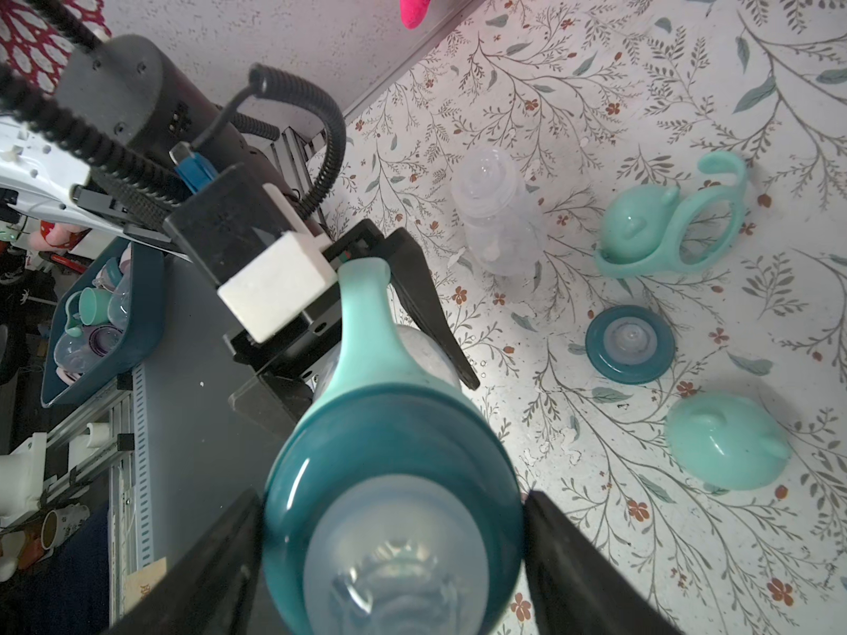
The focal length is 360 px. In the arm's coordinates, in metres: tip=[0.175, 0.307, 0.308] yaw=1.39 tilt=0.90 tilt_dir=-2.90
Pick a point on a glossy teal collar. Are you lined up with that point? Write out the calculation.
Glossy teal collar: pixel (383, 435)
Going straight down, the gripper lands at: (395, 513)
Error right in the image ≈ 0.009 m (measured parallel to the ground, though from here the point appears left of the landing spot)
Error up in the image ≈ 0.019 m
Image right, in the arm's axes = (cos(yaw), sin(yaw)) = (cos(1.39), sin(1.39)) = (0.180, 0.984)
Image up, in the arm's axes = (-sin(yaw), cos(yaw)) = (-0.984, 0.180)
Move = error right · image right + error up · image up = 0.009 · (0.180, 0.984) + 0.019 · (-0.984, 0.180) = (-0.017, 0.012) m
Target = tip + move = (0.175, 0.307) + (-0.017, 0.012) = (0.158, 0.319) m
Length of the move = √((-0.017)² + 0.012²) = 0.021 m
Lined up (within 0.02 m)? 0.021 ≥ 0.02, so no
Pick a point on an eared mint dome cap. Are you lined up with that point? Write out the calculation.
Eared mint dome cap: pixel (643, 225)
Going straight down, the gripper lands at: (395, 513)
Error right in the image ≈ 0.115 m
Error up in the image ≈ 0.185 m
Image right, in the arm's axes = (cos(yaw), sin(yaw)) = (cos(1.39), sin(1.39)) = (0.180, 0.984)
Image up, in the arm's axes = (-sin(yaw), cos(yaw)) = (-0.984, 0.180)
Move = error right · image right + error up · image up = 0.115 · (0.180, 0.984) + 0.185 · (-0.984, 0.180) = (-0.161, 0.146) m
Target = tip + move = (0.175, 0.307) + (-0.161, 0.146) = (0.014, 0.453) m
Length of the move = √((-0.161)² + 0.146²) = 0.217 m
Lined up (within 0.02 m)? 0.217 ≥ 0.02, so no
